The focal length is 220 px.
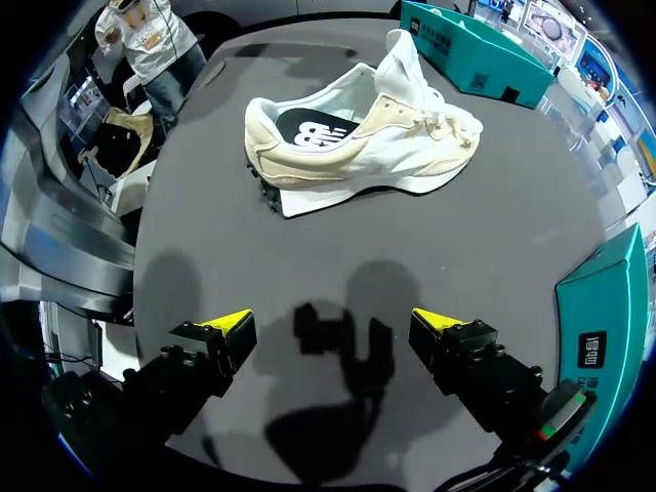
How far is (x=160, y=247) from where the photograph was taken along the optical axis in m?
0.235

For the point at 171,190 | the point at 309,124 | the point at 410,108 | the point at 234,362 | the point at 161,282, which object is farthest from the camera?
the point at 171,190

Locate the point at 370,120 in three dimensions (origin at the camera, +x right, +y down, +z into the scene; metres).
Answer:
(0.030, -0.091, 0.152)

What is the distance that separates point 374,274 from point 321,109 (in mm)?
177

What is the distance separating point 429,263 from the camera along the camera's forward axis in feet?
0.695

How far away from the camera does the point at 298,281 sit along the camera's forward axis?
0.214m

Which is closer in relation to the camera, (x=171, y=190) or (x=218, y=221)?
(x=218, y=221)

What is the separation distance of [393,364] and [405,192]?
0.189m

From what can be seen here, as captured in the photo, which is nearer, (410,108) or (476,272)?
(410,108)

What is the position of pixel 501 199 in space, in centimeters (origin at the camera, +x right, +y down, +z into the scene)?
(23.5, -5.1, 23.2)

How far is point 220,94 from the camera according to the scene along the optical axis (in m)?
0.347

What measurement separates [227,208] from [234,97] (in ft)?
0.861

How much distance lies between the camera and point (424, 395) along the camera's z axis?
6.46 inches

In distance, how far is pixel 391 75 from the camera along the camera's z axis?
12.4 cm

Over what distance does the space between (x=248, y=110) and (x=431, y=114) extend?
0.527 feet

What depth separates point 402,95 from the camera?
0.142 metres

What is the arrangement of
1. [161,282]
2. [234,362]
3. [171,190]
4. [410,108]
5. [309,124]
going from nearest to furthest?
1. [234,362]
2. [410,108]
3. [309,124]
4. [161,282]
5. [171,190]

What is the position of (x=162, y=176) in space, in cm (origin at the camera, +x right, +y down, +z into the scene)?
(-29.3, -10.2, 27.9)

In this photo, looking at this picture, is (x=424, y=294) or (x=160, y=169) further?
(x=160, y=169)

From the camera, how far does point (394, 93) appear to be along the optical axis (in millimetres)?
140

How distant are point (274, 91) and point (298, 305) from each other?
36.6cm

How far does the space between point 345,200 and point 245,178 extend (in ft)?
0.440

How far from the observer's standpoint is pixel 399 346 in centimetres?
18.6
